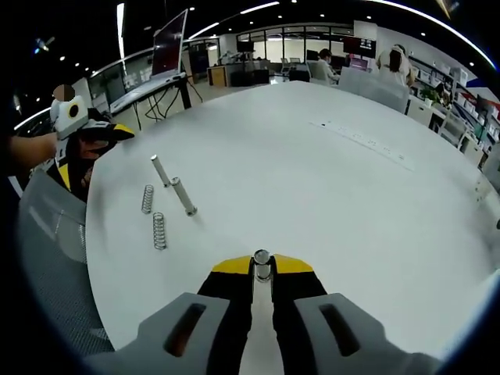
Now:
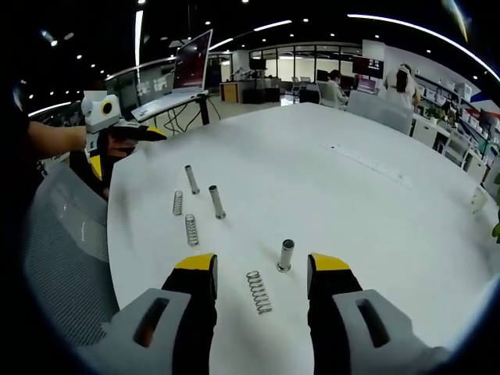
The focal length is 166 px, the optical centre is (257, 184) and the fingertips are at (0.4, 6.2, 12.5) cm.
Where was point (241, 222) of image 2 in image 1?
[215, 218]
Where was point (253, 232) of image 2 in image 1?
[228, 230]
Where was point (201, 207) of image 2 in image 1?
[171, 203]
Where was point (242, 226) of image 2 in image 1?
[215, 223]
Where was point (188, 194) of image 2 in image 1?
[159, 189]
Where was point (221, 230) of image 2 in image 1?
[192, 228]
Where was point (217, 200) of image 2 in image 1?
[184, 195]
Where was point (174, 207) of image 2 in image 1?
[143, 204]
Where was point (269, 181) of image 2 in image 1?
[250, 166]
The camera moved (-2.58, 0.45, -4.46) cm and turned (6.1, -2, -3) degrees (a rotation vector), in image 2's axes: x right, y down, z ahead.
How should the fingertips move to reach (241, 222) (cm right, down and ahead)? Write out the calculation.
Match in image 1: (215, 218)
Lens distortion: too large to triangulate
Estimated depth ≈ 24.1 cm
Right of the camera = (x - centre x) · depth / focal length = (241 - 257) · 24.1 / 166 = -2.3 cm
Down from the camera = (y - centre y) · depth / focal length = (222 - 184) · 24.1 / 166 = 5.5 cm
From the fingertips = (right, down, depth) - fingertips = (-2.3, 5.5, 24.1) - (0.4, 6.2, 12.5) = (-2.7, -0.7, 11.6) cm
Between the fingers? no
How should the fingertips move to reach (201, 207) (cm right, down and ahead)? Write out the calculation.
Match in image 1: (171, 203)
Lens distortion: too large to triangulate
Estimated depth ≈ 26.8 cm
Right of the camera ≈ -9.5 cm
Down from the camera ≈ 3.9 cm
From the fingertips = (right, down, depth) - fingertips = (-9.5, 3.9, 26.8) - (0.4, 6.2, 12.5) = (-9.9, -2.3, 14.3) cm
Between the fingers? no
